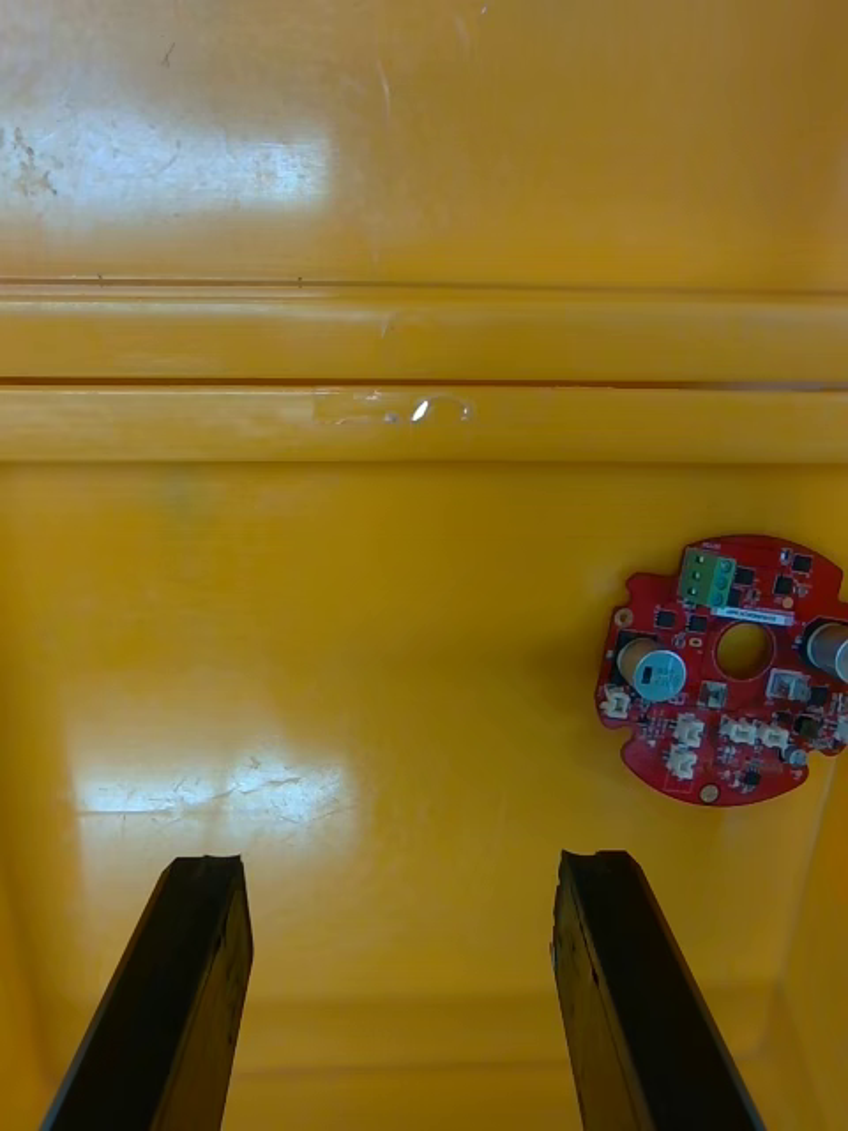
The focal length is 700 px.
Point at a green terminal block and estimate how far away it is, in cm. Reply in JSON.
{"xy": [707, 578], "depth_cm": 21.6}
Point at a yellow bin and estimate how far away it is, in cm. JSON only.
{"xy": [331, 442], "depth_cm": 14.1}
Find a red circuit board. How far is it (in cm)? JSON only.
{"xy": [760, 736], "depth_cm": 22.6}
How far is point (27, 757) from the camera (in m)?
0.236
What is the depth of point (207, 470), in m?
0.207
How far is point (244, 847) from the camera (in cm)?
25.1
